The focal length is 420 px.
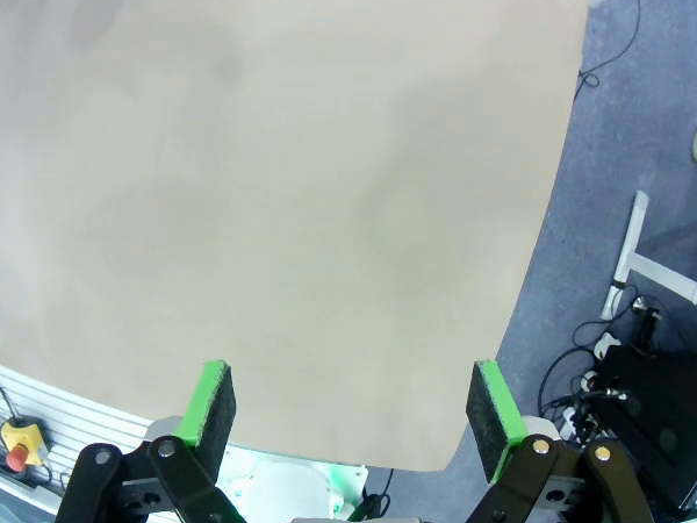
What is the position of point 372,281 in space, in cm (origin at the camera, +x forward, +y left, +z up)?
(41.3, -2.3, -2.0)

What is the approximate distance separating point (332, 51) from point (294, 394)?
0.351 meters

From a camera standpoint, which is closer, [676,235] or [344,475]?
[344,475]

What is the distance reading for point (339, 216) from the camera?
0.395 meters

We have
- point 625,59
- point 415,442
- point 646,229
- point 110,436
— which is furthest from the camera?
point 646,229

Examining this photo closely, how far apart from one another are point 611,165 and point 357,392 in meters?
1.361

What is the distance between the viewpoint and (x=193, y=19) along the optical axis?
0.339 meters

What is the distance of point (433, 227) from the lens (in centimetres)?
40.2

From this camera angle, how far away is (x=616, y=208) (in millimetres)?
1340

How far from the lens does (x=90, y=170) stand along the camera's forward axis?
14.56 inches

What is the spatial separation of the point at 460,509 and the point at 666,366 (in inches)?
42.27

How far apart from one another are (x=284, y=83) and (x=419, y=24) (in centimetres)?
13.8

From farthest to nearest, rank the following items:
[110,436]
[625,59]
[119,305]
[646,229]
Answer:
[646,229]
[625,59]
[110,436]
[119,305]

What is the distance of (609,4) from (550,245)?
0.966 m

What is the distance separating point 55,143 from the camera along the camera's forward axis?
1.180ft

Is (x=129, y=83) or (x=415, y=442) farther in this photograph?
(x=415, y=442)

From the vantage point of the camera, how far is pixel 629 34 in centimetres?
117.2

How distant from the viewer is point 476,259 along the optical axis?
1.352 ft

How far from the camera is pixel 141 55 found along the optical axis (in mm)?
344

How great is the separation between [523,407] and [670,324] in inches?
30.95

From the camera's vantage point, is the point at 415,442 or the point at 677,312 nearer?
the point at 415,442

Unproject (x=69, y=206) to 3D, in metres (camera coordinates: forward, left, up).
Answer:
(0.378, 0.295, 0.060)

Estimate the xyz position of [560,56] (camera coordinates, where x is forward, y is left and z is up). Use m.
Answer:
(0.359, -0.215, 0.211)
